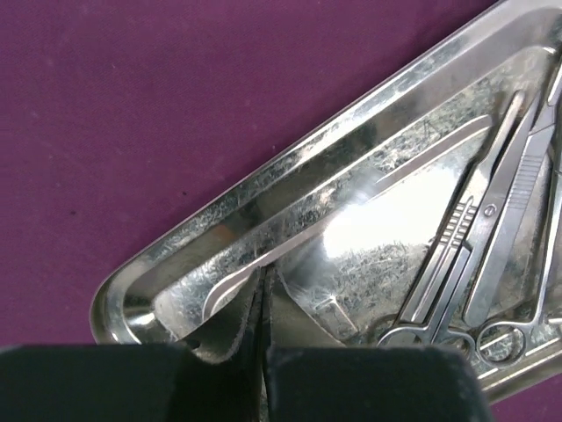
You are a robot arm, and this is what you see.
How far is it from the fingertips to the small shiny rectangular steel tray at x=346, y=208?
1.7in
